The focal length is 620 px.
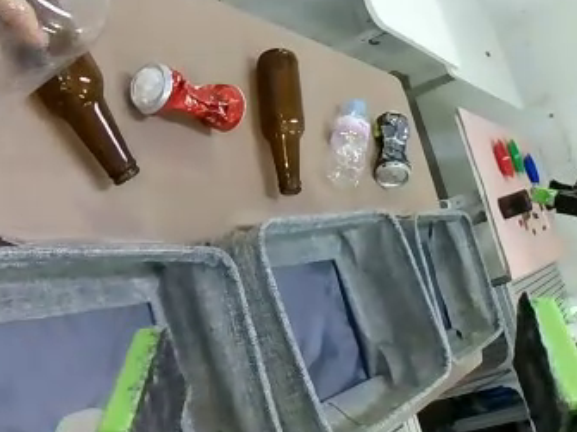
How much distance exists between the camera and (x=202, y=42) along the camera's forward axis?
0.718 meters

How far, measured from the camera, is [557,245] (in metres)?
2.552

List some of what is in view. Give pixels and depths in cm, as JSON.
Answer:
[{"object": "red can", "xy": [192, 98], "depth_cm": 60.4}]

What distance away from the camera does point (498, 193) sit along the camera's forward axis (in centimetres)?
206.6

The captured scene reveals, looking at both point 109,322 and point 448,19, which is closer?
point 109,322

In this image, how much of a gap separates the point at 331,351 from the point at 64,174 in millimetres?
388

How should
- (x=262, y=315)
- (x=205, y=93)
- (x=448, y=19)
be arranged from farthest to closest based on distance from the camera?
(x=448, y=19)
(x=205, y=93)
(x=262, y=315)

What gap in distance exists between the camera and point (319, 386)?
27.34 inches

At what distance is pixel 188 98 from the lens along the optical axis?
601 millimetres

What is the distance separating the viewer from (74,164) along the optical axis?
1.682ft

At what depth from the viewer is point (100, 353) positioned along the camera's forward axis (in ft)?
1.553

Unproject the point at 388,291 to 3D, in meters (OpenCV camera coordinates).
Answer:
(0.126, 0.097, 0.786)

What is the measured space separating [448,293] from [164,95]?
27.04 inches

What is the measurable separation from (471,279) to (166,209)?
2.117 ft

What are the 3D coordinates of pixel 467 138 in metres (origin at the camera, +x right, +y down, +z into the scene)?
(0.587, -0.250, 1.980)

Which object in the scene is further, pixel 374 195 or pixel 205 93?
pixel 374 195

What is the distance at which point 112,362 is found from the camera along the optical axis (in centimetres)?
48.1

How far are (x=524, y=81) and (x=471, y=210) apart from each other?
1.675 meters
